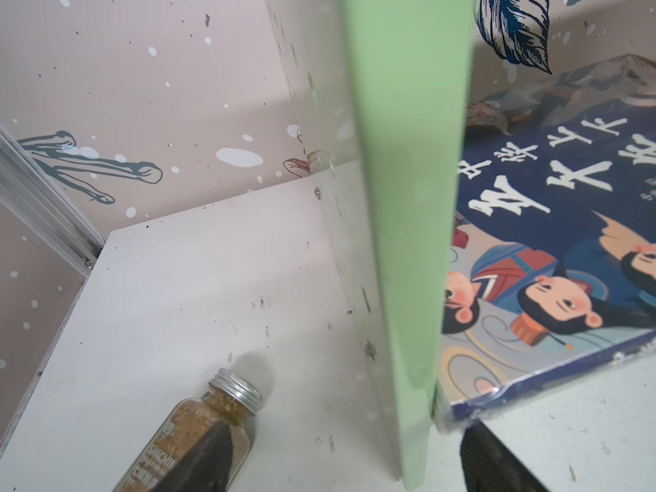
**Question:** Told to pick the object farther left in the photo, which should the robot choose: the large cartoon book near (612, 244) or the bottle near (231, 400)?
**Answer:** the bottle

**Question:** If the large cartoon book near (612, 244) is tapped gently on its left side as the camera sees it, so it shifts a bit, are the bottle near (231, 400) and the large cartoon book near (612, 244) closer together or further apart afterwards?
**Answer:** further apart

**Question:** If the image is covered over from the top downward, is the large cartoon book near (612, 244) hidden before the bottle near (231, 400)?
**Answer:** yes

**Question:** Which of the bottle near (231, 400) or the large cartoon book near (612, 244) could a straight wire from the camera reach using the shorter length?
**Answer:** the large cartoon book

